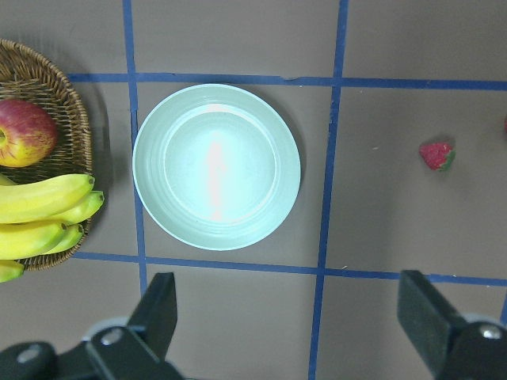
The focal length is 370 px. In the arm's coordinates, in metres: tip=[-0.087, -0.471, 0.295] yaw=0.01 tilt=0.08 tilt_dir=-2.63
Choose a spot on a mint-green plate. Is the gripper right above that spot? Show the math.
Mint-green plate: pixel (217, 168)
Where the gripper would land: (292, 164)
Error right in the image: about -0.089 m
Error up in the image: about -0.006 m
Image right, in the arm's axes = (cos(yaw), sin(yaw)) = (cos(0.01), sin(0.01)) = (1.000, 0.010)
Image up, in the arm's axes = (-sin(yaw), cos(yaw)) = (-0.010, 1.000)
Move = error right * image right + error up * image up = -0.089 * (1.000, 0.010) + (-0.006) * (-0.010, 1.000) = (-0.089, -0.007) m
Goal = tip + move = (-0.087, -0.471) + (-0.089, -0.007) = (-0.176, -0.478) m
Distance to move = sqrt((-0.089)^2 + (-0.007)^2) = 0.089 m
Lined up (within 0.02 m)? 0.089 >= 0.02, so no
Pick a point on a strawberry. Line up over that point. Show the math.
Strawberry: pixel (437, 154)
Where the gripper would land: (292, 164)
Error right in the image: about 0.159 m
Error up in the image: about 0.011 m
Image right, in the arm's axes = (cos(yaw), sin(yaw)) = (cos(0.01), sin(0.01)) = (1.000, 0.010)
Image up, in the arm's axes = (-sin(yaw), cos(yaw)) = (-0.010, 1.000)
Move = error right * image right + error up * image up = 0.159 * (1.000, 0.010) + 0.011 * (-0.010, 1.000) = (0.159, 0.013) m
Goal = tip + move = (-0.087, -0.471) + (0.159, 0.013) = (0.072, -0.458) m
Distance to move = sqrt(0.159^2 + 0.013^2) = 0.160 m
Lined up before the move (within 0.02 m)? 0.160 >= 0.02, so no
